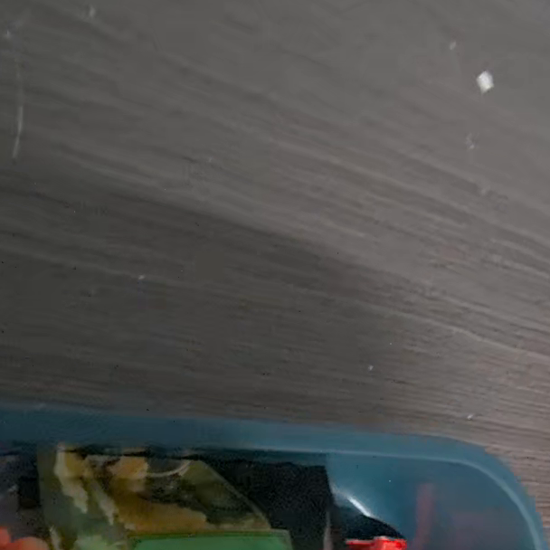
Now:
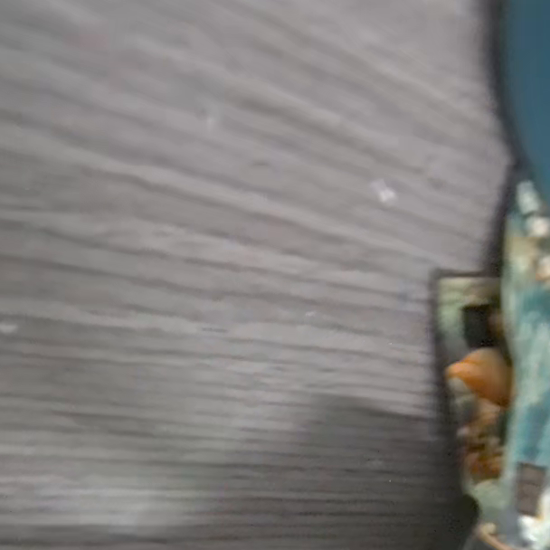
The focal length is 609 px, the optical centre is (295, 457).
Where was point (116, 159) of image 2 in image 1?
out of view
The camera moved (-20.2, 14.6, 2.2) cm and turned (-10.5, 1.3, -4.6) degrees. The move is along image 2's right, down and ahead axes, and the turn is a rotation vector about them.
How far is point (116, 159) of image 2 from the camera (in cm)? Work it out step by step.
In image 1: out of view, so can't triangulate
Estimated depth ≈ 8.7 cm
